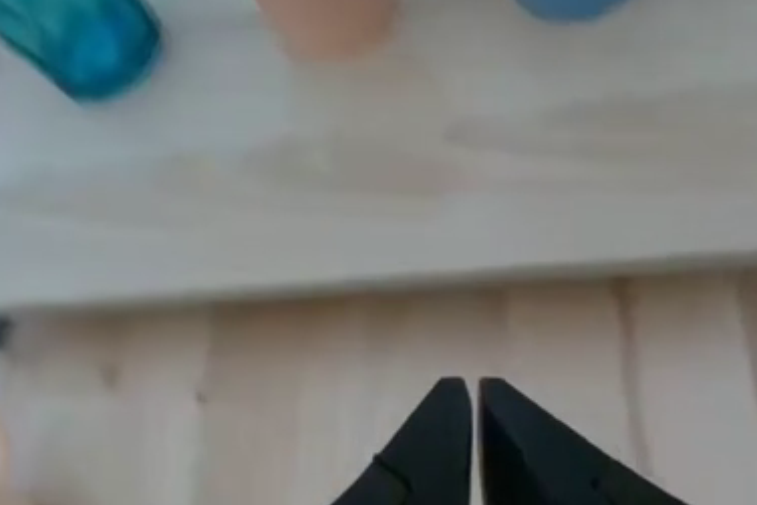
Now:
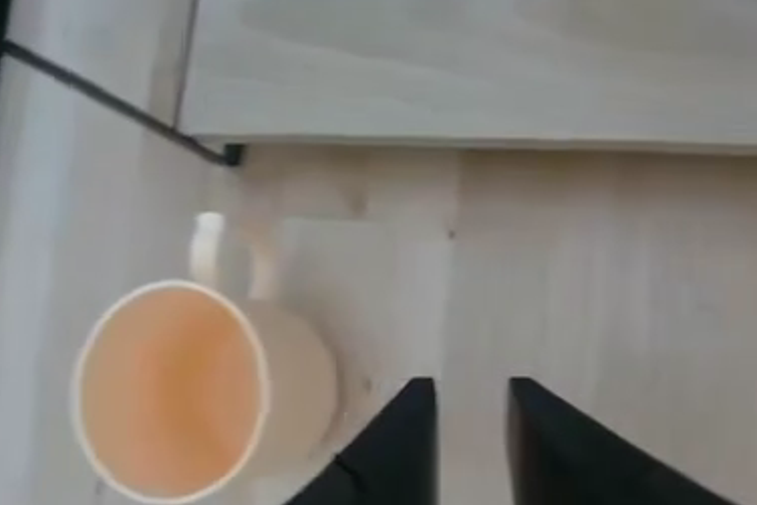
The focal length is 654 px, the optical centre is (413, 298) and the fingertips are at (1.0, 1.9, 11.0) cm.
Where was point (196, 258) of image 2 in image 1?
out of view
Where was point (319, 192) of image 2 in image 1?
[74, 367]
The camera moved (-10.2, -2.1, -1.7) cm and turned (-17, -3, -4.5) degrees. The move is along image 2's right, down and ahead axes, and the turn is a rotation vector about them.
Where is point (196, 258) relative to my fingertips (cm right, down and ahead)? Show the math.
Same point in image 1: out of view, so can't triangulate
Estimated depth ~ 27.3 cm
Right of the camera = (x - centre x) * depth / focal length = (196 - 413) * 27.3 / 654 = -9.1 cm
Down from the camera = (y - centre y) * depth / focal length = (258 - 298) * 27.3 / 654 = -1.7 cm
From the fingertips = (right, down, depth) - fingertips = (-9.1, -1.7, 27.3) - (1.0, 1.9, 11.0) = (-10.1, -3.6, 16.3) cm
Between the fingers? no
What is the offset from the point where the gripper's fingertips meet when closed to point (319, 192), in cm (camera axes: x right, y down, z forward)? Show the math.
Same point in image 1: (74, 367)
Lens distortion: small
Without the rotation = (74, 367) rotated by (17, 3, 4.5) degrees = (114, 146)
Shift in x = 114 - 319 = -205 px
Pixels from centre = 114 - 413 = -299 px
Depth = (focal length * move right - pixels from centre * move ahead) / shift = (654 * (-10.2) - (-299) * (-1.7)) / (-205) = (-6670.8 - 508.3) / (-205) = -7179.1 / (-205) = 35.0 cm
Right of the camera = (x - centre x) * depth / focal length = (319 - 413) * 35.0 / 654 = -5.0 cm
Down from the camera = (y - centre y) * depth / focal length = (192 - 298) * 35.0 / 654 = -5.7 cm
From the fingertips = (right, down, depth) - fingertips = (-5.0, -5.7, 35.0) - (1.0, 1.9, 11.0) = (-6.0, -7.6, 24.0) cm
Between the fingers? no
